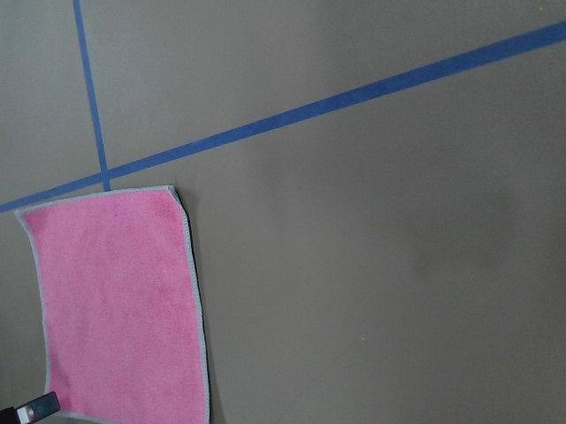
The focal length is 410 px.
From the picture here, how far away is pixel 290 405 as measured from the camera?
318mm

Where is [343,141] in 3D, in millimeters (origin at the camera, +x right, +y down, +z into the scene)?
(42, -48, 283)

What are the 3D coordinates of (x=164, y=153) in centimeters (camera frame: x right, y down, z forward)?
(-10.7, -5.2, 36.8)

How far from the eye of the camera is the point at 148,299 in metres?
0.384

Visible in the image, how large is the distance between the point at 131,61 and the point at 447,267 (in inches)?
12.88

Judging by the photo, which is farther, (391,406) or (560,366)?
(391,406)

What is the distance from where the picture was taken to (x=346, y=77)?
27.9 cm

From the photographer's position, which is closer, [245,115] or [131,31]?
[245,115]

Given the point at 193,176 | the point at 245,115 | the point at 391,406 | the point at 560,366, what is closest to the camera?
the point at 560,366

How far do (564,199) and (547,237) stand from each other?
2.2 centimetres

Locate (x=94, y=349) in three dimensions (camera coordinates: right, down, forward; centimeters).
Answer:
(-20.0, 14.7, 43.0)

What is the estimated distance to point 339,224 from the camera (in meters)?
0.288

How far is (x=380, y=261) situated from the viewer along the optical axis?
275 millimetres

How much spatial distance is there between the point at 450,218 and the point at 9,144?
1.670 feet

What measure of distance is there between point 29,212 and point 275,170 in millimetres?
340

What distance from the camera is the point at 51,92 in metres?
0.447

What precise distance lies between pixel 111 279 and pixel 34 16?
0.310 m

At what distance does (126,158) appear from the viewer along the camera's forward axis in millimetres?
393

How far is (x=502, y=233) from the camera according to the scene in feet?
0.780

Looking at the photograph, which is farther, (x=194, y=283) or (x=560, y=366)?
(x=194, y=283)

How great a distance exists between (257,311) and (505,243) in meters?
0.186

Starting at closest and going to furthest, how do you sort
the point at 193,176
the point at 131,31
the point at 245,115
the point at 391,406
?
the point at 391,406 → the point at 245,115 → the point at 193,176 → the point at 131,31

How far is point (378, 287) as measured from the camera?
10.90 inches
